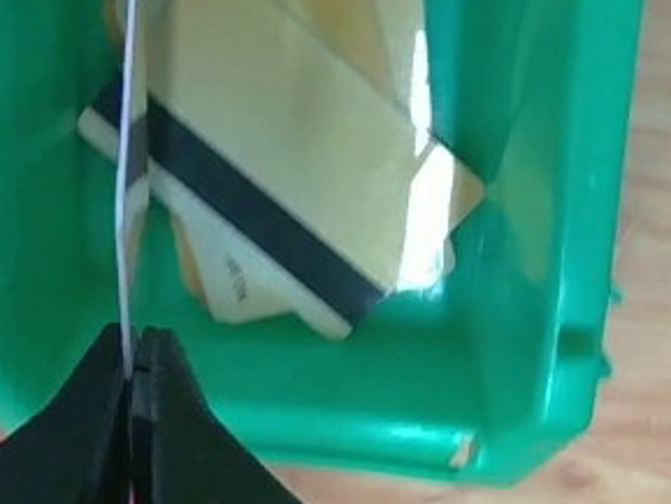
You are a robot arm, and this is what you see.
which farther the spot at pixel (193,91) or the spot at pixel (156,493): the spot at pixel (193,91)
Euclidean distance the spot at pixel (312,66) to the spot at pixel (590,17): 8.1 cm
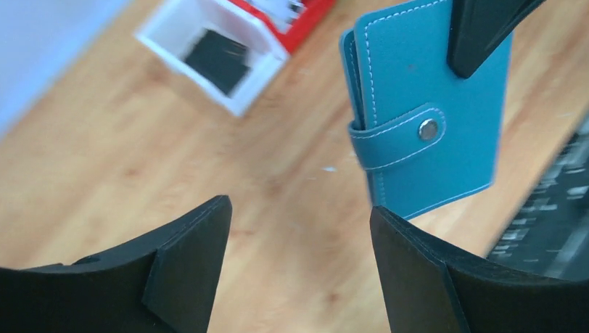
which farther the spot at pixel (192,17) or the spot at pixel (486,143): the spot at pixel (192,17)
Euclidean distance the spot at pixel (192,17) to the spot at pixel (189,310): 49.3 cm
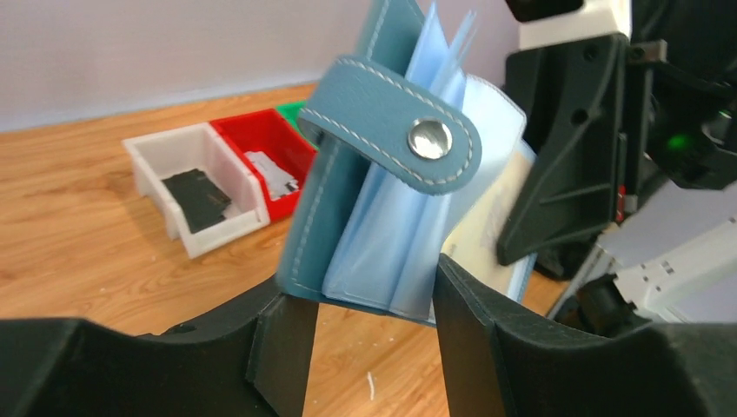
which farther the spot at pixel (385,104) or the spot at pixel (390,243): the spot at pixel (390,243)
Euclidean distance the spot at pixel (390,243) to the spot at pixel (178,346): 7.3 cm
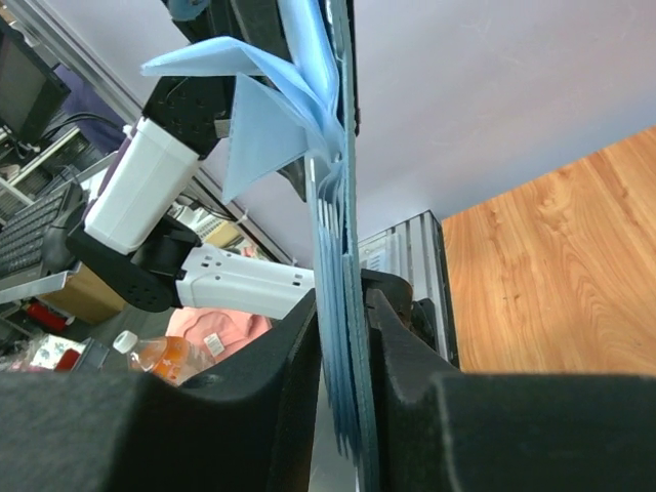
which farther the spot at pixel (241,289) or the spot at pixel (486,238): the spot at pixel (486,238)
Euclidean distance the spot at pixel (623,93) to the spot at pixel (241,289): 59.6 cm
